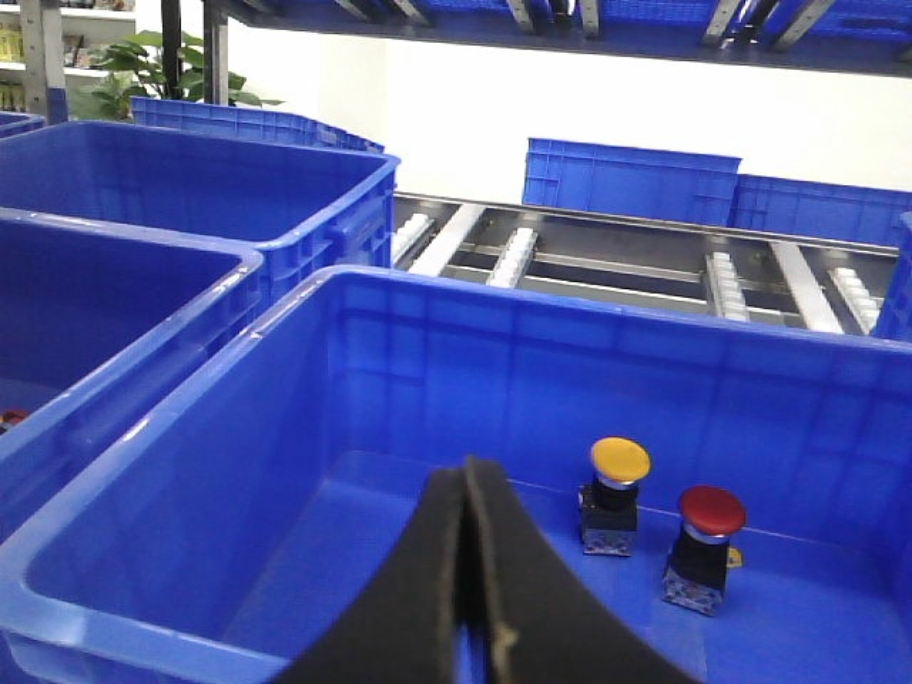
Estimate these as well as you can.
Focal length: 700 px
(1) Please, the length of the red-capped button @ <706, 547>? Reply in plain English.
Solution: Somewhere around 7.6cm.
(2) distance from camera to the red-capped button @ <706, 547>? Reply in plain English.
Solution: 39.3cm or so.
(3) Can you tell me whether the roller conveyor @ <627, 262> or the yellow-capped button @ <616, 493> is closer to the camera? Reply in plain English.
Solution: Should be the yellow-capped button.
